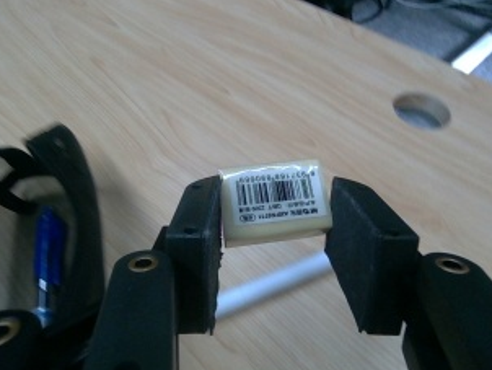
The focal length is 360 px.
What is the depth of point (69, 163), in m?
0.20
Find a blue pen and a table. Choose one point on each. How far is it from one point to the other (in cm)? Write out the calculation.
Blue pen: pixel (48, 255), depth ≈ 22.0 cm
Table: pixel (222, 87), depth ≈ 33.5 cm
Difference across the image ≈ 17.3 cm
Depth difference = 33.5 - 22.0 = 11.5 cm
Total distance = sqrt(difference across the image^2 + depth difference^2) = sqrt(17.3^2 + 11.5^2) = 20.8 cm
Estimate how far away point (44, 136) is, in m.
0.21
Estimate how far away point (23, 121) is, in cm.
30.7
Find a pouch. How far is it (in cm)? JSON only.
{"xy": [70, 185], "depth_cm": 18.3}
